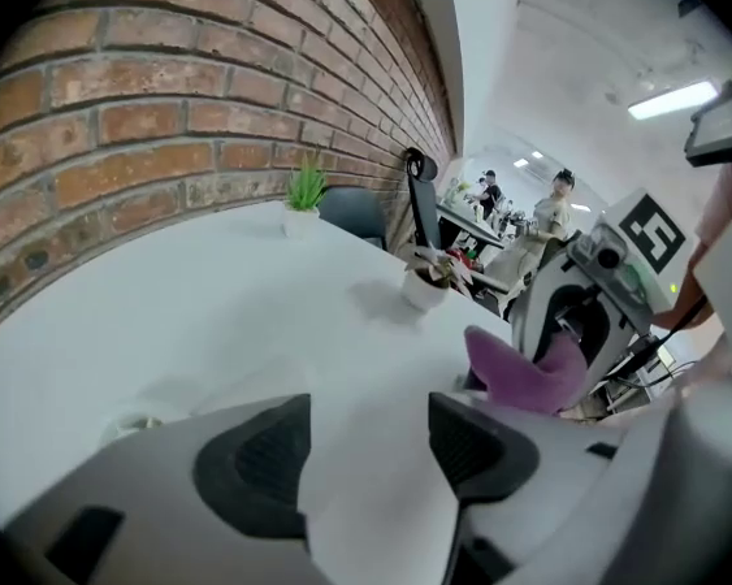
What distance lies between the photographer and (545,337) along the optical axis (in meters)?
0.114

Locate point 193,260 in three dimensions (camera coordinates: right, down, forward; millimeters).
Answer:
(-208, -40, 190)

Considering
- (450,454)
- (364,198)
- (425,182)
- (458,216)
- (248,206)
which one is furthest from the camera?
(458,216)

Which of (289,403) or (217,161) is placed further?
(217,161)

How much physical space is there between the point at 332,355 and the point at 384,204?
3.406 feet

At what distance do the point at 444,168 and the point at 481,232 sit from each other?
150.8 centimetres

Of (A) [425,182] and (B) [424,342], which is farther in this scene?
(A) [425,182]

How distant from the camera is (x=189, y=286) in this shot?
16.3 cm

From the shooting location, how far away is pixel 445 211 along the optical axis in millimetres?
1297

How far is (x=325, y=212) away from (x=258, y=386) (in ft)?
1.565

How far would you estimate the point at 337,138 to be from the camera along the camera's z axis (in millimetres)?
451

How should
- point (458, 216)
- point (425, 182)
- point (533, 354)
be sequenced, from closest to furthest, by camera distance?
point (533, 354) → point (425, 182) → point (458, 216)

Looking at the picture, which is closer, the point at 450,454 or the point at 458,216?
the point at 450,454

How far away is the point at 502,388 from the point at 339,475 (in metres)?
0.115

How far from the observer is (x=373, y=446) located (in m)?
0.115

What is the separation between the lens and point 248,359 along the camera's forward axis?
136 mm

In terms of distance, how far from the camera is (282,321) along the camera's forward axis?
0.568ft

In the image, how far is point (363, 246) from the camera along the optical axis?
13.41 inches

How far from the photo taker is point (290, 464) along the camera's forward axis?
0.062 metres

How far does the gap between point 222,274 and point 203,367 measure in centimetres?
11.2

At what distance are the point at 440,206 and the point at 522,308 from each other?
140.9 centimetres

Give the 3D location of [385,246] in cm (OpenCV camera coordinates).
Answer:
(8.4, -20.0, 82.8)

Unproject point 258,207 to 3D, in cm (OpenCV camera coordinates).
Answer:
(-21.5, -17.2, 34.8)
